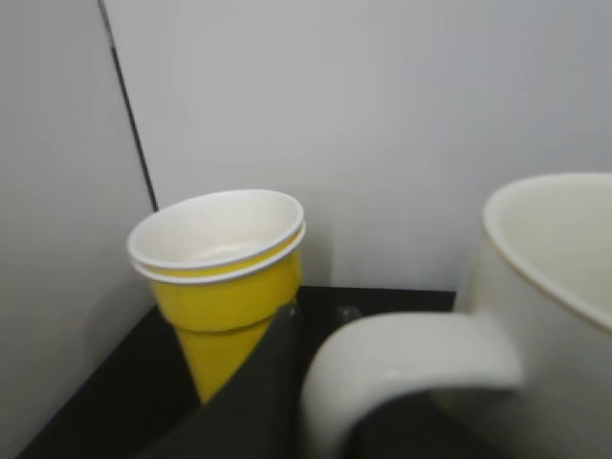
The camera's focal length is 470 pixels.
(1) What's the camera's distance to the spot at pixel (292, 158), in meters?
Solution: 0.327
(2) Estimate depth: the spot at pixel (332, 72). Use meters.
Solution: 0.300
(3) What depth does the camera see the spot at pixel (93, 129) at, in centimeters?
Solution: 30.1
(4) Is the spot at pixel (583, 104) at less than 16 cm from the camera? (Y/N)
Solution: N
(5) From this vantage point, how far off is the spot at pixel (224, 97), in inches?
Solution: 12.7
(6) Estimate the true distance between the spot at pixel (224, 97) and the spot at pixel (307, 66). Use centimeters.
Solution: 6.3
